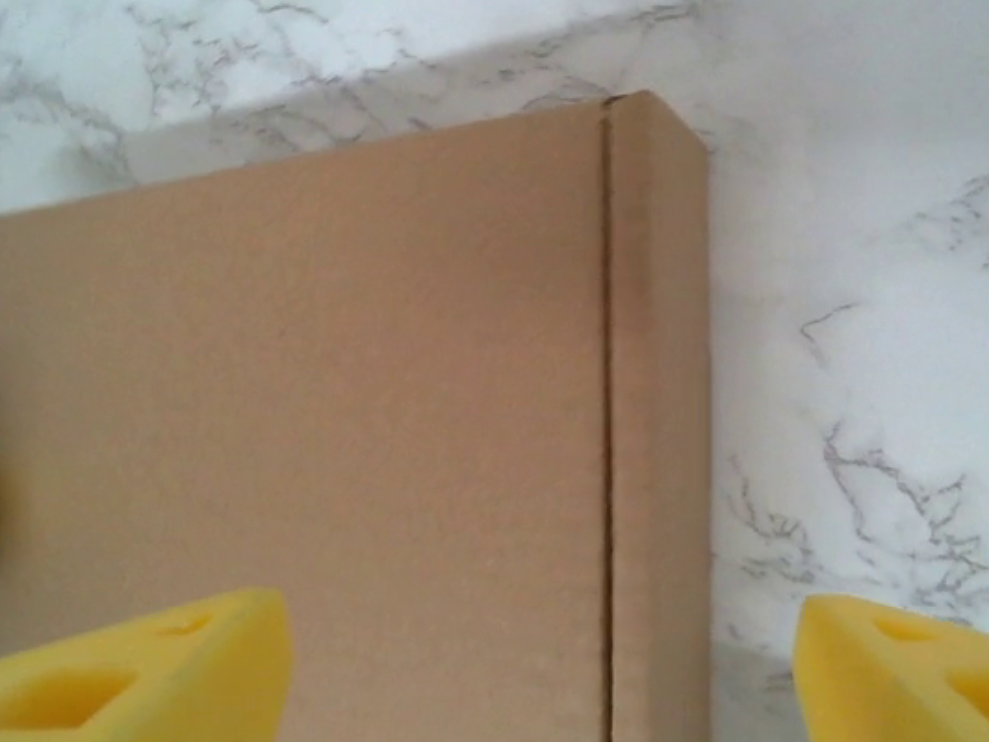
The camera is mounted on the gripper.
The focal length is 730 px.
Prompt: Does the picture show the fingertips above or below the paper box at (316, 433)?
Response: In the picture, the fingertips are below the paper box at (316, 433).

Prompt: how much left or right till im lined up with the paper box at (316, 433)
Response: Lining my fingers up with the paper box at (316, 433) takes a sideways move of 58 mm left.

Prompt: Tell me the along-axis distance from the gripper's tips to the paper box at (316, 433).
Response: The gripper's remaining advance to be level with the paper box at (316, 433) is 90 mm.

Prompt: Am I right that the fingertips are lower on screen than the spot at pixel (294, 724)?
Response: No.

